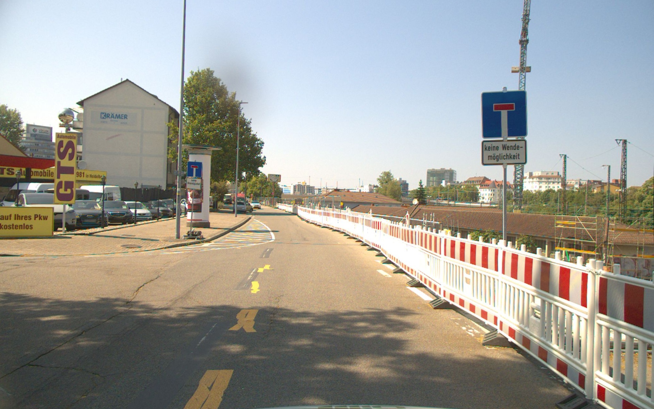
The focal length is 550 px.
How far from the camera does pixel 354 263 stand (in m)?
14.4

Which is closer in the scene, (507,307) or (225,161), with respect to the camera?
(507,307)

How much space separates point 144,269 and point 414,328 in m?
7.93

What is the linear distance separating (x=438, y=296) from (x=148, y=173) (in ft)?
211

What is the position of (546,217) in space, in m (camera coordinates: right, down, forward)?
(23.13, 1.74, 59.54)

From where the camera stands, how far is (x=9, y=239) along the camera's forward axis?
19.8m

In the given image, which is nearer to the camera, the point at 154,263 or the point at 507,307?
the point at 507,307

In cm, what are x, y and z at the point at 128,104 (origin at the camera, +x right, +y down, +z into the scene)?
(-2517, -1140, 6800)

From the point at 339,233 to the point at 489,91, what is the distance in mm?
21827

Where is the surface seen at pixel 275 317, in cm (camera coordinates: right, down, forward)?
(-77, 149, 739)

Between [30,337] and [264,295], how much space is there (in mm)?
3784

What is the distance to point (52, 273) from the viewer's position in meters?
11.6

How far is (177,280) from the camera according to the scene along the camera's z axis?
10730 millimetres

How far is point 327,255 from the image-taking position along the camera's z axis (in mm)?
16743

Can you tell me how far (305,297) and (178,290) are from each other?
2311 mm

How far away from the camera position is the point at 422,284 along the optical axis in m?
10.3

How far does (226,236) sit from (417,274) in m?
16.4

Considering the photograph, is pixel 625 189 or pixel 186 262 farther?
pixel 625 189

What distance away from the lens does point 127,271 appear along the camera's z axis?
12186 mm

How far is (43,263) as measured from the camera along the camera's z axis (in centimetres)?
1414

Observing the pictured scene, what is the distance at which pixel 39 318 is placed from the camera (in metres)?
7.07

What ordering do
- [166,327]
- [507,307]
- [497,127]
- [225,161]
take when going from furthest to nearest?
[225,161] → [497,127] → [166,327] → [507,307]

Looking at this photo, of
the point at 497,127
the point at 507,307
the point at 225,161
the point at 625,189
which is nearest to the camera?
the point at 507,307
